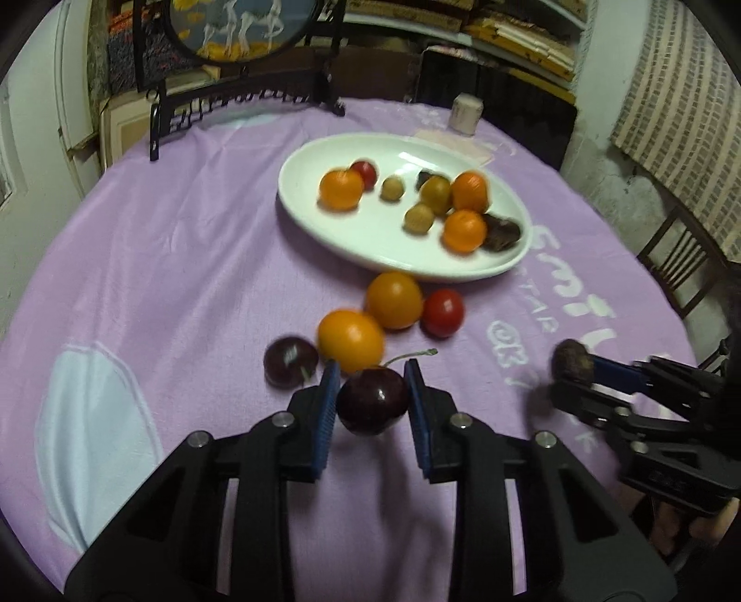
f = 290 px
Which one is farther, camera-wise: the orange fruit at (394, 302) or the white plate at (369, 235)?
The white plate
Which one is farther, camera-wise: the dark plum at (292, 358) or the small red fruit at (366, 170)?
The small red fruit
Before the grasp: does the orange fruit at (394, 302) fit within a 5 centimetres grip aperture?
Yes
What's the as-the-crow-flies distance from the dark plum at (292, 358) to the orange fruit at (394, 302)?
2.7 inches
